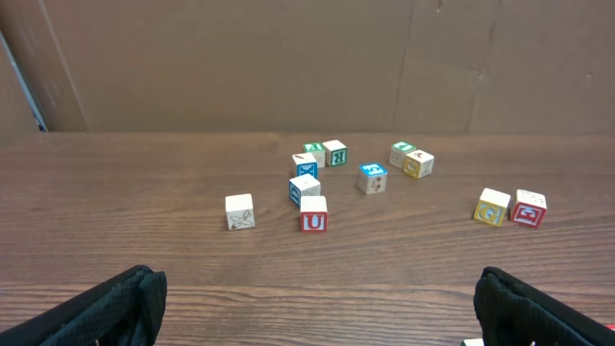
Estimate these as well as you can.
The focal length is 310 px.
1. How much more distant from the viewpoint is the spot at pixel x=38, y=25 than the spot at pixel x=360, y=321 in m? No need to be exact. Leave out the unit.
0.30
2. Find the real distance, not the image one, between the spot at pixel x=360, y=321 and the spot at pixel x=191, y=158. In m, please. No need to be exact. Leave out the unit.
0.39
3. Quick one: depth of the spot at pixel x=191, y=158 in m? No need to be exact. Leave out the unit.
0.53
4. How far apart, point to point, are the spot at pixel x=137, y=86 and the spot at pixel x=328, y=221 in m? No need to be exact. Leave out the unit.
0.49
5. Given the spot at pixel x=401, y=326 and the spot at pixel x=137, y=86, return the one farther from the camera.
spot at pixel x=137, y=86
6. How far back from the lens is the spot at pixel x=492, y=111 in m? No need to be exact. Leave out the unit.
0.60
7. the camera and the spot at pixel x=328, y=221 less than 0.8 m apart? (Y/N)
Y
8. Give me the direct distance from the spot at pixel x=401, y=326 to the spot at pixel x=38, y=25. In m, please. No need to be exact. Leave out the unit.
0.76
